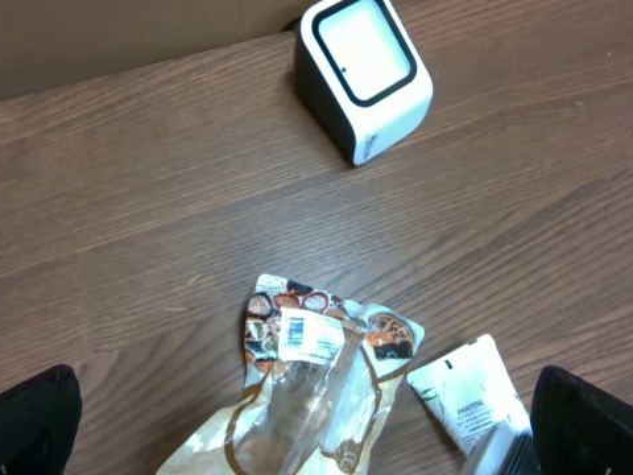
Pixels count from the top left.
The surface at (20, 418): less than 10 cm from camera?
Yes.
The surface at (140, 379): less than 68 cm from camera?
Yes.
The surface at (322, 122): less than 20 cm from camera?
No.
The surface at (427, 294): less than 50 cm from camera?
Yes.
The surface at (215, 222): less than 20 cm from camera?
No.
The surface at (512, 188): less than 20 cm from camera?
No.
Can you tell how far the surface at (491, 240) is from the camera (centimeters)?
40.6 cm.
